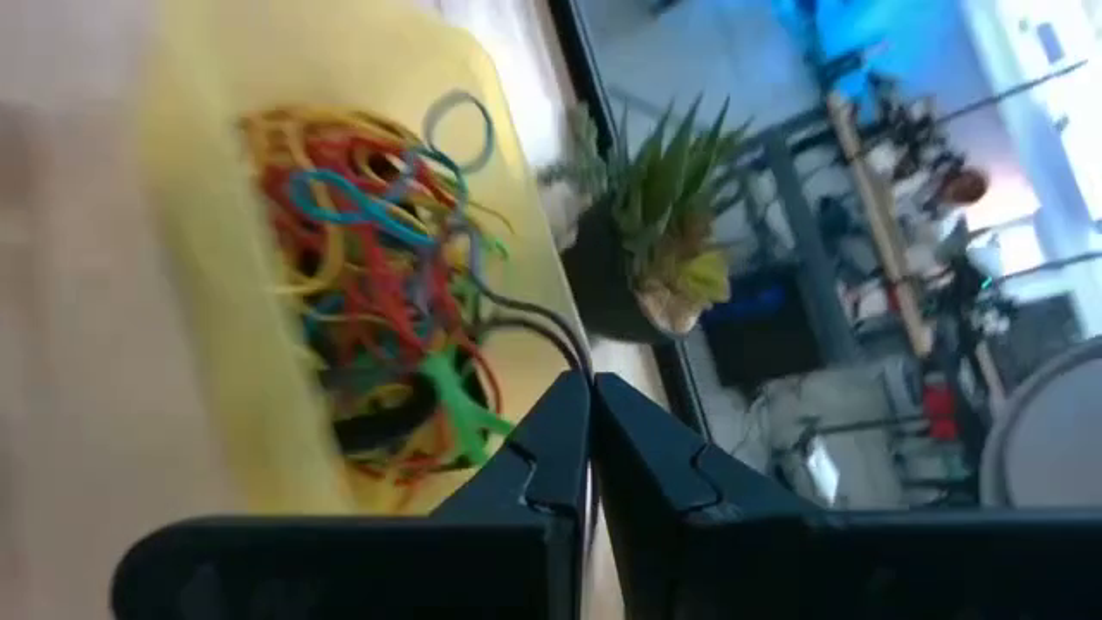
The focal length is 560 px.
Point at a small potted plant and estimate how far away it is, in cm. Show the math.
Pixel: (644, 266)
Edge pixels: (629, 339), (643, 143)
Span in pixels = √((643 - 629)² + (339 - 143)²) = 196 px
Physical span ≈ 11.0 cm
Distance from the camera = focal length · physical span / span in pixels = 560 · 11.0 / 196 = 31.4 cm
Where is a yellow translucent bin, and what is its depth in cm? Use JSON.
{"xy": [253, 54], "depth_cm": 19.3}
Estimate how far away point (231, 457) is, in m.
0.178
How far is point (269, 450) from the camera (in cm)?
15.6
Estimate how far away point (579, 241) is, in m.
0.325
